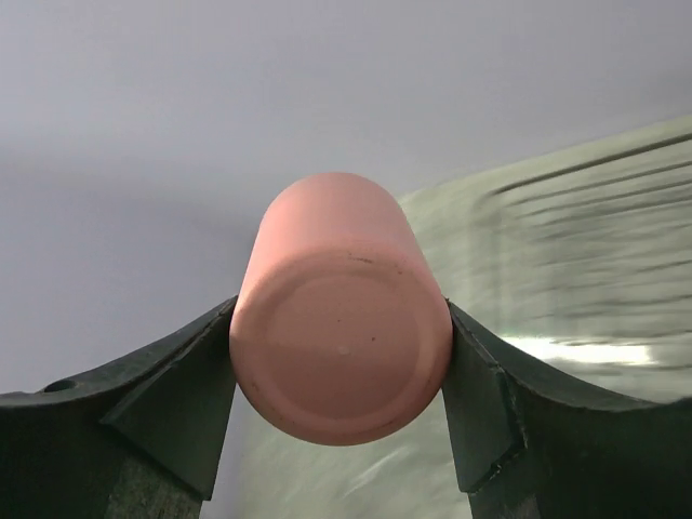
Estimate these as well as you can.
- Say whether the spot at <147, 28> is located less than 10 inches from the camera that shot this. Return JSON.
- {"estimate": false}
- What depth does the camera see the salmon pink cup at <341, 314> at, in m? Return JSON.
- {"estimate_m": 0.107}
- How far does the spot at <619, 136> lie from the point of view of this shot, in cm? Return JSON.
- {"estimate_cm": 47.9}
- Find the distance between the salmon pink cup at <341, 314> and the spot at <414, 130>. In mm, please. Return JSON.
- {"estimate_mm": 472}
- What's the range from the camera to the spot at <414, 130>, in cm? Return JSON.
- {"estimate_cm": 53.8}
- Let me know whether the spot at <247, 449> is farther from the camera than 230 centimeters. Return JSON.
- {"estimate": false}
